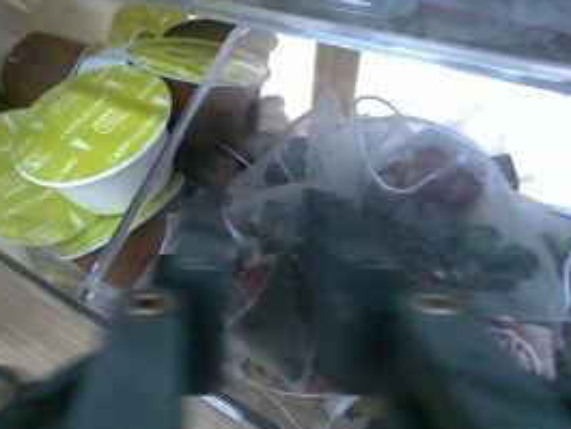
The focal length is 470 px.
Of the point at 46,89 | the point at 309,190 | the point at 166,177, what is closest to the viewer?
the point at 309,190

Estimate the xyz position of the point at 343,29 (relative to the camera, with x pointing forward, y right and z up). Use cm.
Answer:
(10.8, 1.3, 4.2)

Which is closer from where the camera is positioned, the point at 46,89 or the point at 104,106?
the point at 104,106

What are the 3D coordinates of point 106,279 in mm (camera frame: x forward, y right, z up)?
(129, -51, -19)

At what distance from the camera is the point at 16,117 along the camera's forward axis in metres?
0.16

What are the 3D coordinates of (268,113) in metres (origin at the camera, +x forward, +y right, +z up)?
(0.219, -0.009, 0.047)

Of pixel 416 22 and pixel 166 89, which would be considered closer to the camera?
pixel 416 22

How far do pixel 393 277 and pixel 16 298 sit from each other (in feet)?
0.62

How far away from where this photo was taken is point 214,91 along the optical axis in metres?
0.16

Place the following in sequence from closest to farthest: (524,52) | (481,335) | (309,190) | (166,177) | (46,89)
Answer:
(481,335) → (524,52) → (309,190) → (166,177) → (46,89)

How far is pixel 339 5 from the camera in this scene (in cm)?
10.9

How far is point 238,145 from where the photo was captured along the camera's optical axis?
0.18 meters

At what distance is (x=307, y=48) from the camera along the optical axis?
227 millimetres

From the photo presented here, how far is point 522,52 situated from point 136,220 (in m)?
0.10

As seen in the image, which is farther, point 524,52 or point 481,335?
point 524,52

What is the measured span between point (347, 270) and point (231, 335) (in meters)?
0.05

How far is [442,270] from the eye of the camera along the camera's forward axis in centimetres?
11.4

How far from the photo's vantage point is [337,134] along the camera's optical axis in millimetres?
122

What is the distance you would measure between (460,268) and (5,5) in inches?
7.89

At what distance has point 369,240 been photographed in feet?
0.32

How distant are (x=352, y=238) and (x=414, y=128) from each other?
0.137 feet

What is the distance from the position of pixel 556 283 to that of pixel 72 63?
0.587 feet

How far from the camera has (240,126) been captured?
0.18 metres
